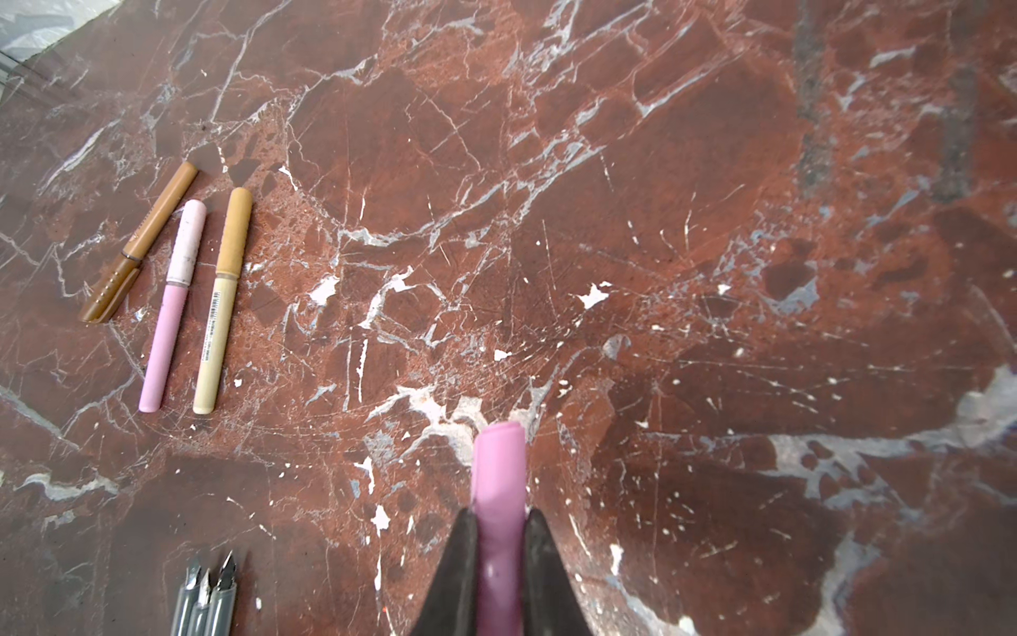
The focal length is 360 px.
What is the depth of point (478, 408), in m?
0.170
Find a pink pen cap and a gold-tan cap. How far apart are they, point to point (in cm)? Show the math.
Pink pen cap: at (499, 444), depth ≈ 9.3 cm
Gold-tan cap: at (238, 215), depth ≈ 24.1 cm
Gap in the image plane ≈ 19.9 cm
Depth gap = 24.1 - 9.3 = 14.8 cm
Straight-line distance = √(gap in the image plane² + depth gap²) = √(19.9² + 14.8²) = 24.8 cm
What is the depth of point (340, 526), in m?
0.180
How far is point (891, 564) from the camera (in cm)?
11.5
